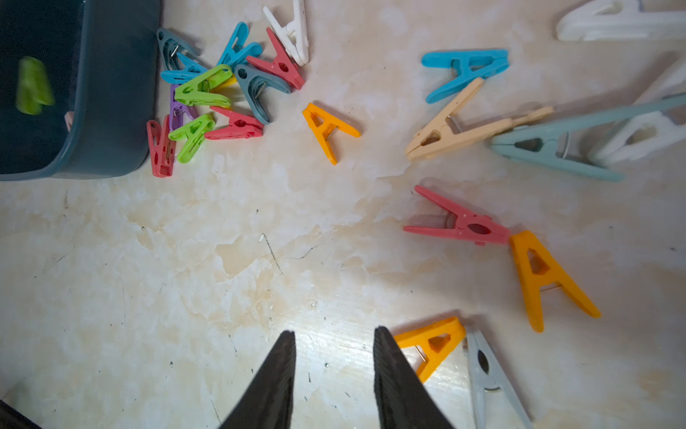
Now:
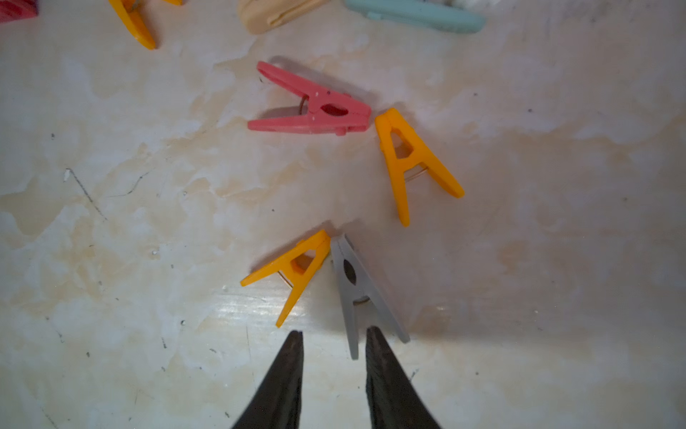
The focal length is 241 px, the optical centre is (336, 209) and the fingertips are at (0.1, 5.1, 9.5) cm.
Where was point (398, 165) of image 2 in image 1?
[534, 280]
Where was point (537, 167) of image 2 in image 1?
[684, 302]
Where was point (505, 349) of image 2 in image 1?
out of view
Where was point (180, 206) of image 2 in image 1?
[337, 274]
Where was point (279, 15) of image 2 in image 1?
[435, 153]
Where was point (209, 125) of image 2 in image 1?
[367, 219]
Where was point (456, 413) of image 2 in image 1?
out of view
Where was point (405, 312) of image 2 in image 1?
[532, 410]
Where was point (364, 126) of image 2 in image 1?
[502, 243]
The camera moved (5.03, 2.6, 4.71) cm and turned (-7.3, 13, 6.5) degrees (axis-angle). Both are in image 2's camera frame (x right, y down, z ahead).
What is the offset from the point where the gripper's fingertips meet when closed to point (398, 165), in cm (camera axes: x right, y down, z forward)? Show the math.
In image 1: (534, 280)
Lens distortion: small, but non-square pixels can throw off triangulation
Estimated depth ≈ 11.1 cm
Right of the camera = (x - centre x) · depth / focal length = (398 - 336) · 11.1 / 241 = 2.9 cm
Down from the camera = (y - centre y) · depth / focal length = (165 - 209) · 11.1 / 241 = -2.0 cm
Offset = (right, down, depth) - fingertips = (2.9, -2.0, 11.1) - (0.1, 5.1, 9.5) = (2.8, -7.1, 1.6) cm
Is that point where the fingertips would close? no
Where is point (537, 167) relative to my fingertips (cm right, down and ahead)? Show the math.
In image 1: (684, 302)
Lens distortion: small, but non-square pixels can throw off triangulation
Estimated depth ≈ 11.3 cm
Right of the camera = (x - centre x) · depth / focal length = (537 - 336) · 11.3 / 241 = 9.4 cm
Down from the camera = (y - centre y) · depth / focal length = (167 - 209) · 11.3 / 241 = -2.0 cm
Offset = (right, down, depth) - fingertips = (9.4, -2.0, 11.3) - (0.1, 5.1, 9.5) = (9.3, -7.1, 1.8) cm
Is that point where the fingertips would close? no
